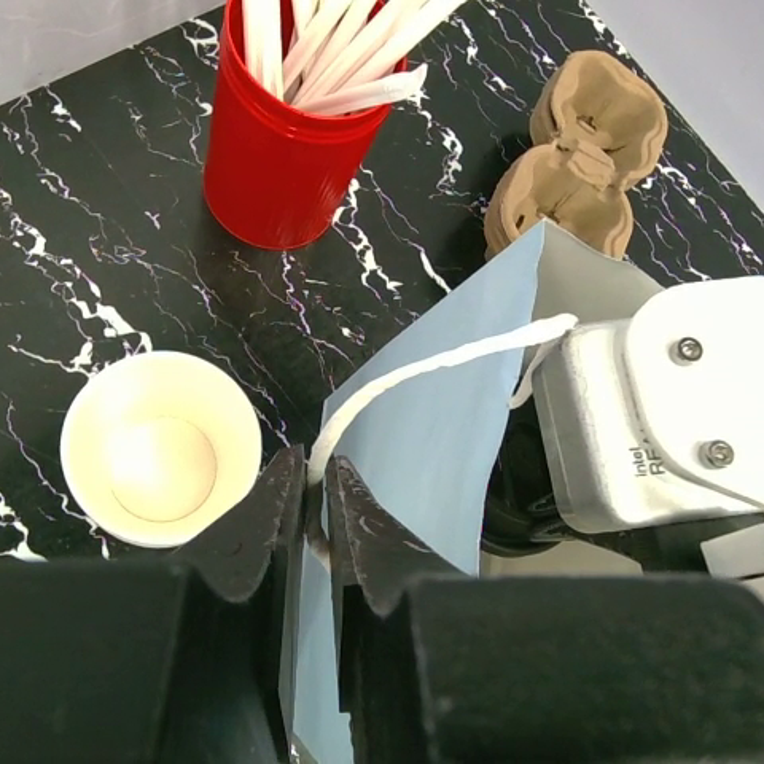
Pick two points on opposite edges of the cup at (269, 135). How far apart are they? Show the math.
Actual size ≈ 9.5 cm
Edge pixels: (214, 106), (351, 178)
Apparent size = √((351 - 214)² + (178 - 106)²) = 155 px
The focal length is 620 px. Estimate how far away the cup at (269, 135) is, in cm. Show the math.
Distance = focal length · actual size / apparent size = 620 · 9.5 / 155 = 38.0 cm
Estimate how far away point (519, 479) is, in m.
0.274
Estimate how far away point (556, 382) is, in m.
0.132
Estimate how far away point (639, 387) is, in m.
0.117
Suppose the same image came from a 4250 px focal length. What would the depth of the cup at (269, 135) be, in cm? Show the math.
Distance = focal length · actual size / apparent size = 4250 · 9.5 / 155 = 260.5 cm
